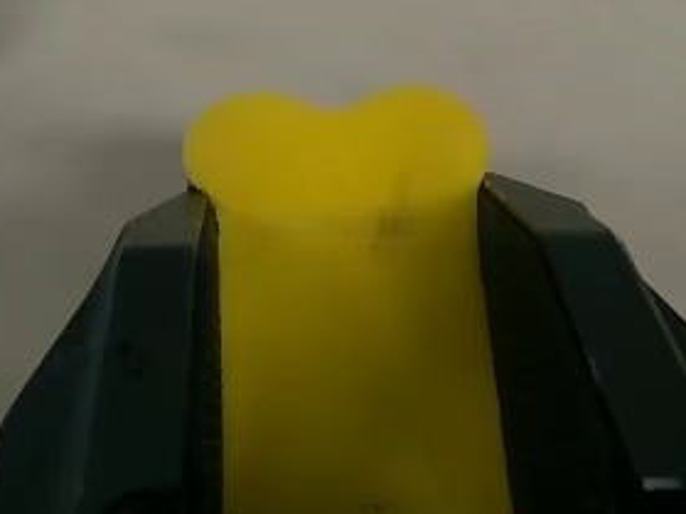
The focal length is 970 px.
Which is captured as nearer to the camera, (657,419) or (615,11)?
(657,419)

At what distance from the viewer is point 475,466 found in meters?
0.091

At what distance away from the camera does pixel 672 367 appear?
0.233 ft

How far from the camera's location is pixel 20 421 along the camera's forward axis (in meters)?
0.068

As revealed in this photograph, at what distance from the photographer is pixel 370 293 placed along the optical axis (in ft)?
0.306

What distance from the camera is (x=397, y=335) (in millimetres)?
93

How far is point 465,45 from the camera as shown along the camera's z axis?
0.119 m

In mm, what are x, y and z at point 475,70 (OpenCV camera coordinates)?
(16, -23, 118)

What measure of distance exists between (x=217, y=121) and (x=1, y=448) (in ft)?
0.148

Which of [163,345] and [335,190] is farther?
[335,190]

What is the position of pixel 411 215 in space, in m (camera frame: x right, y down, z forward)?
(0.007, -0.004, 0.096)

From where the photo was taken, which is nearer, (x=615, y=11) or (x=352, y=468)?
(x=352, y=468)

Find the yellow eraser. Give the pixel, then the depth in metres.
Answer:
(338, 306), 0.093 metres

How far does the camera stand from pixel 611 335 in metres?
0.072

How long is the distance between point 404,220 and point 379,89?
0.025 metres

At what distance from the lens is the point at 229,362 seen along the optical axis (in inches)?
3.60

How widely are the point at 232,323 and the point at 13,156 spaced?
3.3cm

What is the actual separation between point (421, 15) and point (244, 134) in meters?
0.033
